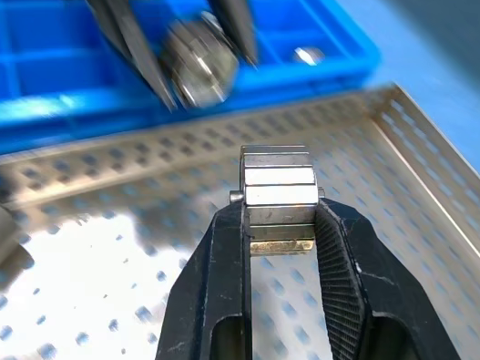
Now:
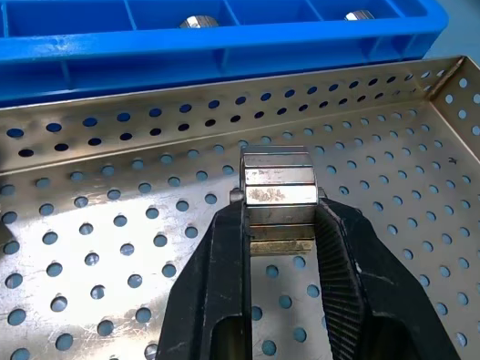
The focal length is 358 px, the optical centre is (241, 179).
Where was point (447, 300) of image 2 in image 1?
hidden
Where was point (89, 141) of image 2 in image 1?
[88, 175]
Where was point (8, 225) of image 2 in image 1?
[24, 245]
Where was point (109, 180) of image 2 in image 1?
[106, 205]
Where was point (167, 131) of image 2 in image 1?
[151, 162]
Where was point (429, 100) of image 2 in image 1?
[371, 119]
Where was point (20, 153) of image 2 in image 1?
[32, 188]
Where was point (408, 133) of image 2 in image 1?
[355, 150]
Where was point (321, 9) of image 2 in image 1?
[277, 48]
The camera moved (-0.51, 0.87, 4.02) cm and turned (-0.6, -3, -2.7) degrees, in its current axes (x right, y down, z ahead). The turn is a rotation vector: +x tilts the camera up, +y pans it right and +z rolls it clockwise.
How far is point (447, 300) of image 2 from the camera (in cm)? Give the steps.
Match in image 1: hidden, so can't triangulate
Estimated depth ≈ 17.3 cm
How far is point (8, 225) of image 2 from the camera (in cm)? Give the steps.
Match in image 1: (24, 245)
Lens distortion: small
Without the rotation = (24, 245) rotated by (0.6, 3, 2.7) degrees = (47, 230)
Shift in x = 47 - 8 = 39 px
Pixels from centre = 47 - 241 = -194 px
Depth = (focal length * move right - pixels from centre * move ahead) / shift = (358 * (-0.51) - (-194) * 4.02) / 39 = (-182.58 - (-779.88)) / 39 = 597.3 / 39 = 15.3 cm
